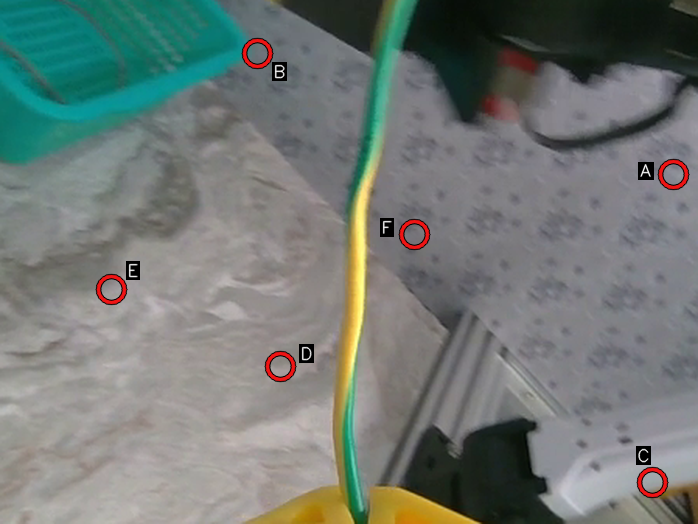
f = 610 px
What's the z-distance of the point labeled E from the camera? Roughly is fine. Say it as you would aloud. forty-seven centimetres
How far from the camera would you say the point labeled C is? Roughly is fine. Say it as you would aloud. forty centimetres
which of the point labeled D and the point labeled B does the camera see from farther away the point labeled B
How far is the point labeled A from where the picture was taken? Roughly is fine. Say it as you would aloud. sixty-three centimetres
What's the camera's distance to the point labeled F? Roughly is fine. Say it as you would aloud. seventy-seven centimetres
